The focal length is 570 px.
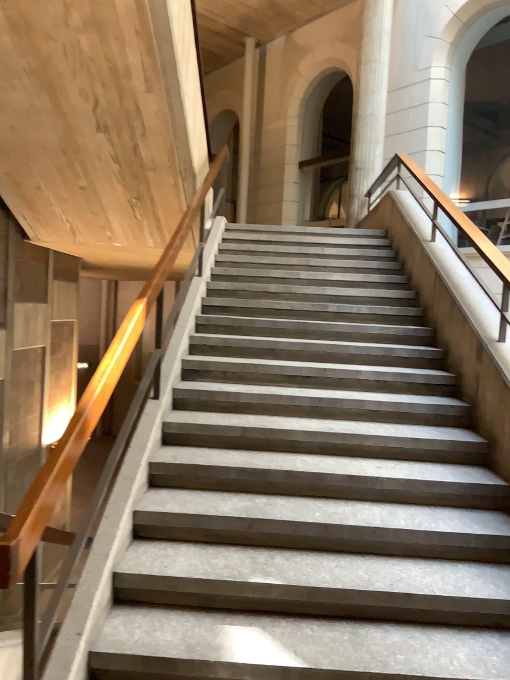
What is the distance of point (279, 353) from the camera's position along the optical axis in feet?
14.1

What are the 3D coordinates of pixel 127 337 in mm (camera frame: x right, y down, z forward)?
(-576, 22, 2580)

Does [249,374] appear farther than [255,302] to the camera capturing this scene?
No

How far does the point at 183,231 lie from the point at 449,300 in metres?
2.05

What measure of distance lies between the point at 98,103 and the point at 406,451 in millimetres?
3750

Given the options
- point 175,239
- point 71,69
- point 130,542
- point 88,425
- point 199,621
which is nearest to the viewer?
point 88,425

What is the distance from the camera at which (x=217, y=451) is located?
131 inches

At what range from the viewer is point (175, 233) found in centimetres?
393

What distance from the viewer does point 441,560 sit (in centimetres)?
271

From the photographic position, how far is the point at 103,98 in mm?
4766

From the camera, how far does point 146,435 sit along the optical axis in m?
2.88

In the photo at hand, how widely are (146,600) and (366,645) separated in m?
0.95

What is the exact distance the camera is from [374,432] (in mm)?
3557

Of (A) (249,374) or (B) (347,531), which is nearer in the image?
(B) (347,531)

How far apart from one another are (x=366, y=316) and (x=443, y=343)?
2.38 ft

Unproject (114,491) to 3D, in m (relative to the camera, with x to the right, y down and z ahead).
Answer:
(-0.64, 0.73, 2.61)

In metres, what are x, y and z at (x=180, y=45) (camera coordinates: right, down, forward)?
(-0.55, -2.16, 4.25)

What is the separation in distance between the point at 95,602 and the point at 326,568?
39.8 inches

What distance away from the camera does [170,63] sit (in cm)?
434

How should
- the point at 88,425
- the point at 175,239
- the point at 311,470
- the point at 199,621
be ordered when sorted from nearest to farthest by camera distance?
1. the point at 88,425
2. the point at 199,621
3. the point at 311,470
4. the point at 175,239

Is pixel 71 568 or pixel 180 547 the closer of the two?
pixel 71 568

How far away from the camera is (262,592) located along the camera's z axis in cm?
243

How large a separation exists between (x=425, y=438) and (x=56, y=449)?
2.38m
